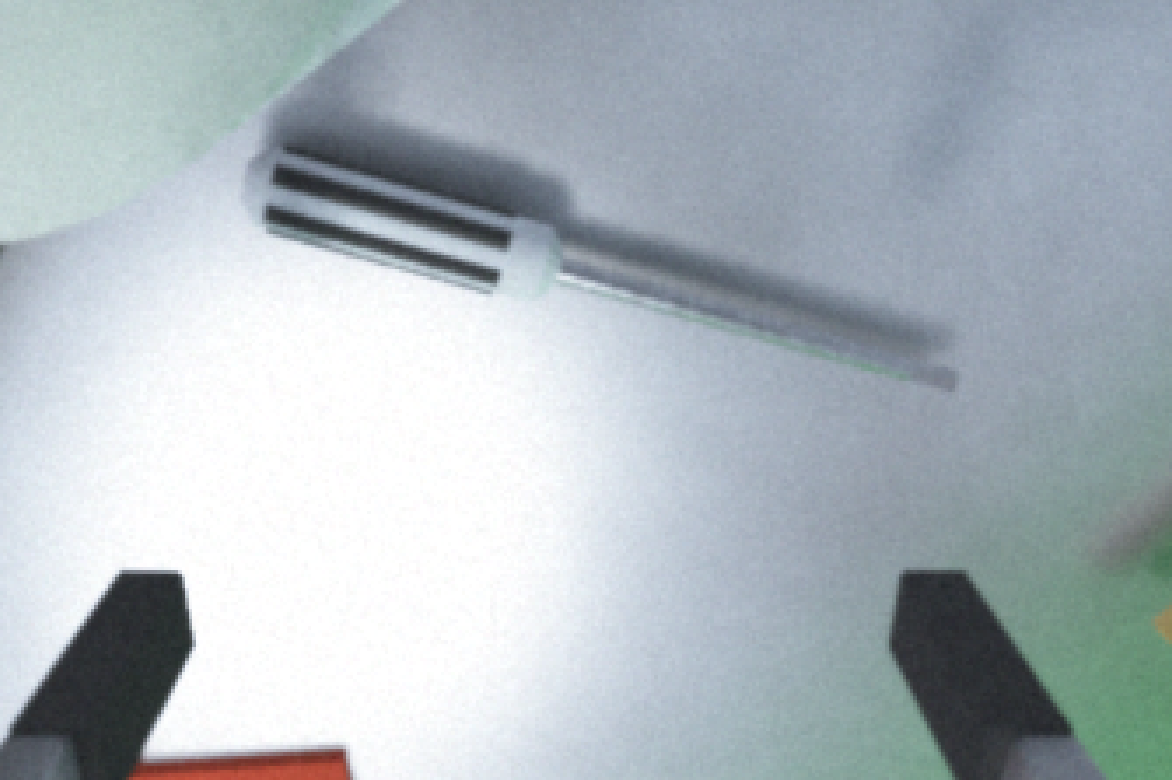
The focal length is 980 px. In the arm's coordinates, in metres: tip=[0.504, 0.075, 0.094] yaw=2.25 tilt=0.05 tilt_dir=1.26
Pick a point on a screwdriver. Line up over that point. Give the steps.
Screwdriver: at (498, 253)
Going straight down, the gripper lands at: (535, 396)
Error right in the picture ≈ -0.007 m
Error up in the picture ≈ 0.036 m
Picture right, in the arm's axes = (cos(yaw), sin(yaw)) = (cos(2.25), sin(2.25)) = (-0.628, 0.778)
Picture up, in the arm's axes = (-sin(yaw), cos(yaw)) = (-0.778, -0.628)
Move = error right × picture right + error up × picture up = -0.007 × (-0.628, 0.778) + 0.036 × (-0.778, -0.628) = (-0.024, -0.028) m
Goal = tip + move = (0.504, 0.075) + (-0.024, -0.028) = (0.480, 0.047) m
Distance to move = √((-0.024)² + (-0.028)²) = 0.037 m
Lined up before moving (within 0.02 m)? 0.037 ≥ 0.02, so no
